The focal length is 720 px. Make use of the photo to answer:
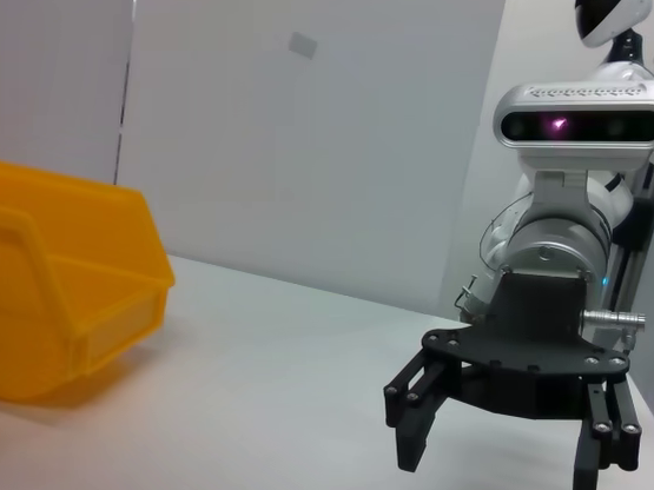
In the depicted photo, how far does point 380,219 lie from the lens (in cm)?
82.4

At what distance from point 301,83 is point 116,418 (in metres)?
0.488

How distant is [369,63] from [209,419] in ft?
1.580

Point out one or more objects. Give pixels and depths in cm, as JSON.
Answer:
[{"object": "yellow trash can", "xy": [34, 295], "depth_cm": 40.1}]

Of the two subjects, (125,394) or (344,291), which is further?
(344,291)

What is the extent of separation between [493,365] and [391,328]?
15.26 inches

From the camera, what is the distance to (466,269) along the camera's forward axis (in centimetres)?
260.6

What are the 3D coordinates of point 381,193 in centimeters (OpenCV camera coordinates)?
(6.2, -5.9, 81.9)

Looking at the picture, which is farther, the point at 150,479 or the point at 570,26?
the point at 570,26

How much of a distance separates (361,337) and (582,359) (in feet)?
1.155

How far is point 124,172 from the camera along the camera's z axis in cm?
87.2

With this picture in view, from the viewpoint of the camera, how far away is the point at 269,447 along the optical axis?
431 millimetres

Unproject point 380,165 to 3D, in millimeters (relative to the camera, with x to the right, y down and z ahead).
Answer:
(60, -90, 815)

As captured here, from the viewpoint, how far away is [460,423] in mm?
518

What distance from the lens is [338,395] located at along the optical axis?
1.731 ft

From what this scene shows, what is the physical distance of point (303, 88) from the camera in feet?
2.677

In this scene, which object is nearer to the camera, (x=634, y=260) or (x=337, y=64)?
(x=337, y=64)

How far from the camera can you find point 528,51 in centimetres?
246.2
